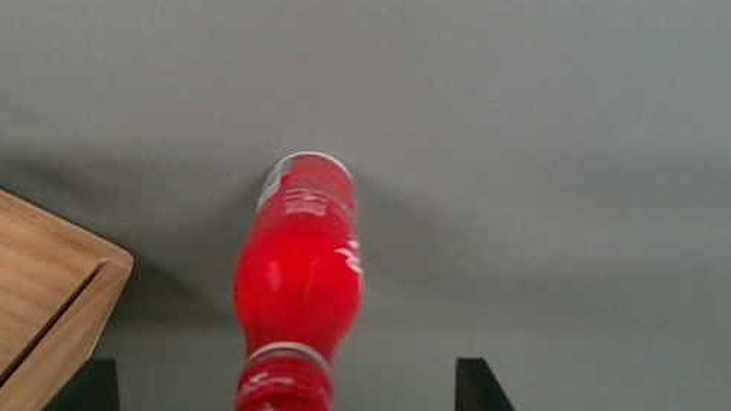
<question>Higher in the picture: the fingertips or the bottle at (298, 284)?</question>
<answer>the bottle at (298, 284)</answer>
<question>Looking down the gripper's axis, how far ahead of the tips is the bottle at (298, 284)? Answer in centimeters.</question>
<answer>5.2</answer>
